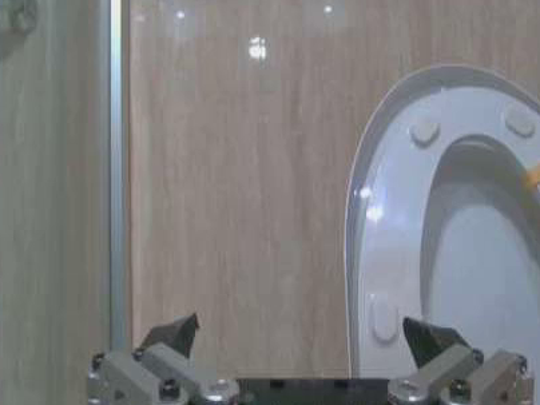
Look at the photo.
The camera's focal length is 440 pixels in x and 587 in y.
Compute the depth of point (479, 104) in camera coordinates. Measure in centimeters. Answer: around 60.3 centimeters
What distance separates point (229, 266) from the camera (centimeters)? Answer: around 86.5 centimeters
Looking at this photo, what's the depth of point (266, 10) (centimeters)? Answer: around 93.6 centimeters
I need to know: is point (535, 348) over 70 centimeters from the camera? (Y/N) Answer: N
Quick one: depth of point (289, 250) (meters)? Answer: around 0.866 meters
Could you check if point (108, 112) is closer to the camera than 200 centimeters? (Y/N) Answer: Y
